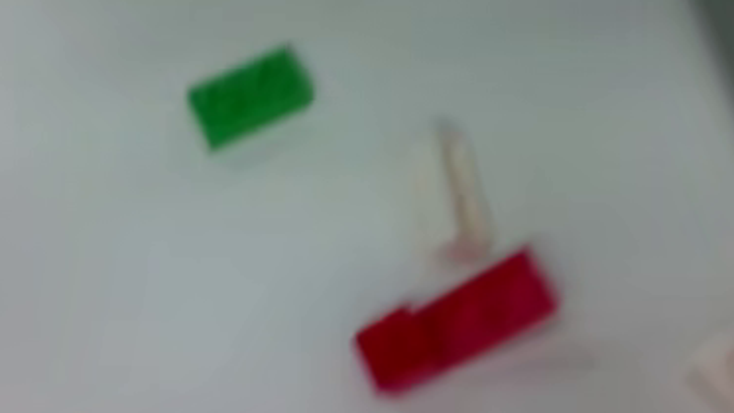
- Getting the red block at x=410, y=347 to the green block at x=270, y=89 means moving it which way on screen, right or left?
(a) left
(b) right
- (a)
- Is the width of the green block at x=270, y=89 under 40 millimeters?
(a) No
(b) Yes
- (b)
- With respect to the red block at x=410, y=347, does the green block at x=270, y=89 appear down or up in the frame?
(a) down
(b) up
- (b)
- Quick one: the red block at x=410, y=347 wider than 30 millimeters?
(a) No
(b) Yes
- (a)
